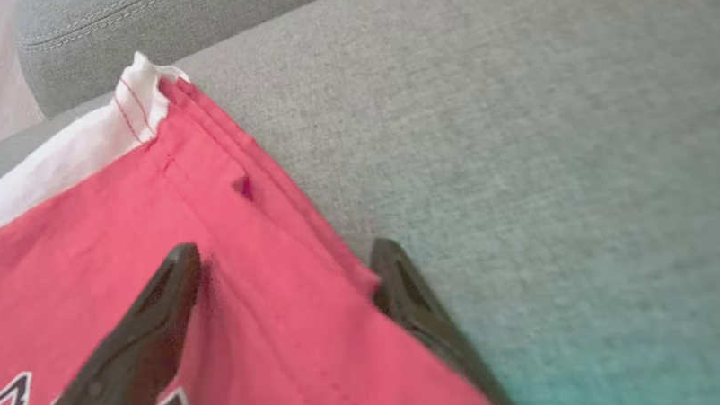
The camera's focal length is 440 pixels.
<question>I need to know which of the spot at pixel (487,193) and the spot at pixel (100,133) is farther from the camera.</question>
<answer>The spot at pixel (100,133)</answer>
<question>The spot at pixel (649,39) and the spot at pixel (531,266): which is further from the camera?</question>
<answer>The spot at pixel (649,39)</answer>
<question>Please report the distance between the lens and the spot at pixel (682,277).</question>
<answer>8.2 cm</answer>
<question>How far is the spot at pixel (531,266) located from the spot at pixel (682,277)?</question>
<answer>2.3 cm</answer>
<question>how far away is the spot at pixel (649,39) from the spot at pixel (487,193)</question>
<answer>5.4 cm</answer>
<question>Could you check if the spot at pixel (399,242) is closer to the camera than 18 cm? (yes/no)</question>
<answer>Yes</answer>
